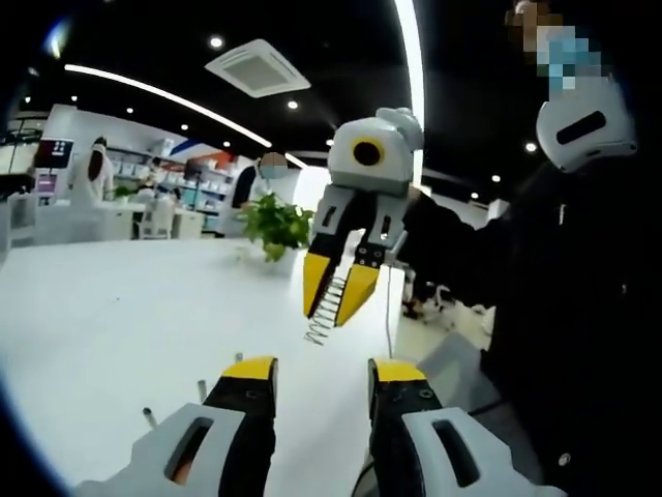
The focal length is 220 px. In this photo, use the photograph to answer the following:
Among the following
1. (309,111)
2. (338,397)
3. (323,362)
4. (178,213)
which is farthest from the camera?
(309,111)

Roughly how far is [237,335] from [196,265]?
0.49m

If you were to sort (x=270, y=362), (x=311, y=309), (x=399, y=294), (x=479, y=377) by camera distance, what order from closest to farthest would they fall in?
(x=270, y=362) < (x=311, y=309) < (x=479, y=377) < (x=399, y=294)

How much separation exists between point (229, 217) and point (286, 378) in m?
1.50

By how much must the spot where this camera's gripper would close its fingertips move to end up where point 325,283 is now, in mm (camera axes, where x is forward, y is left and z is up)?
(53, 6, 38)

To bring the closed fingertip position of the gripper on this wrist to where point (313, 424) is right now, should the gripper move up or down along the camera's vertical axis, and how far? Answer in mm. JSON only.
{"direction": "down", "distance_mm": 174}

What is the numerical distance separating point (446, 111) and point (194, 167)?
14.036 ft

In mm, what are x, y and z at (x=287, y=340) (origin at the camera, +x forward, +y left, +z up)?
(450, 90, -181)

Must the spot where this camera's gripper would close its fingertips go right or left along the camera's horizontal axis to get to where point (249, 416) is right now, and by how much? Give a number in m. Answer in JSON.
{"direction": "left", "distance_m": 0.030}

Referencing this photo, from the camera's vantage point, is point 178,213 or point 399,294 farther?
point 178,213

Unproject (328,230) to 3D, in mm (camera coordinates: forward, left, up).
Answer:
(186, 0, 23)

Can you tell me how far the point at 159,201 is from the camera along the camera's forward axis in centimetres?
197.4

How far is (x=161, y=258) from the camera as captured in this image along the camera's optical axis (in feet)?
2.29

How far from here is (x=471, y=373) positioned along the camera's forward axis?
0.21 metres

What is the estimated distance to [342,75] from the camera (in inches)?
78.03

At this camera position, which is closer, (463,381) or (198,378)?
(463,381)

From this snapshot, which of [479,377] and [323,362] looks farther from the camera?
[323,362]

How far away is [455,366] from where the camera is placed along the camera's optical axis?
0.25 m

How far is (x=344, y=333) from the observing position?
54.4 cm

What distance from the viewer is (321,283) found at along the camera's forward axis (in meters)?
0.16

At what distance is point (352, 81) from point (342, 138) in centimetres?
284.6

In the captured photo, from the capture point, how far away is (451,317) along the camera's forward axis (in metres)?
3.10

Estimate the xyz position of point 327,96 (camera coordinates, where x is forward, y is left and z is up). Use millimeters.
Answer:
(2534, 15, 2294)

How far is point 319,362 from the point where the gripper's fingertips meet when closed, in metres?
0.32

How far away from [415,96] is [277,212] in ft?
6.46

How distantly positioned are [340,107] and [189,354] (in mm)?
3482

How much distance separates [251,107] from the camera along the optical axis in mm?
3012
